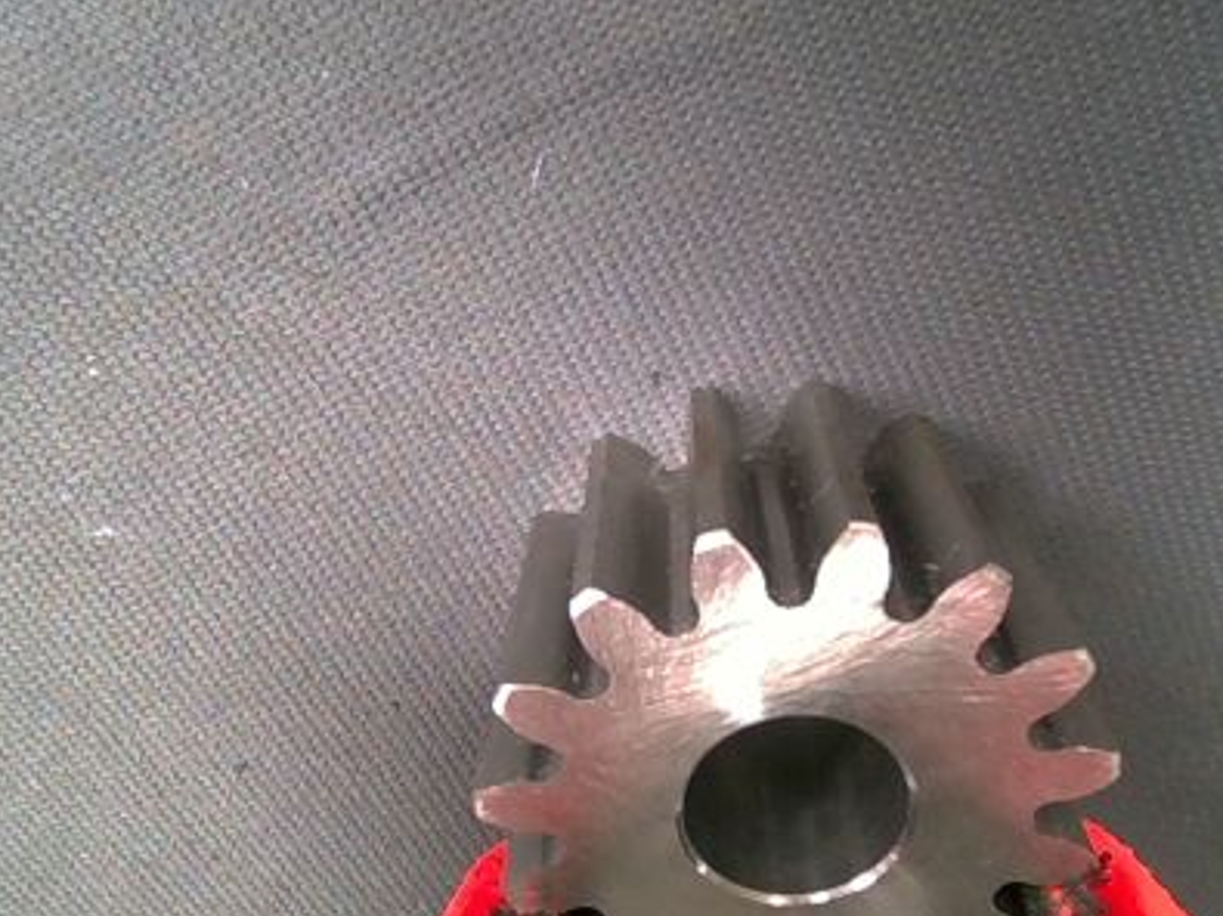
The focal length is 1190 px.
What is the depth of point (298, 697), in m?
0.104
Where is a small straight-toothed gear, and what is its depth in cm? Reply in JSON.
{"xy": [784, 772], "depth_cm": 8.7}
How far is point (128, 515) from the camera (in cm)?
9.6
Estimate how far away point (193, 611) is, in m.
0.100
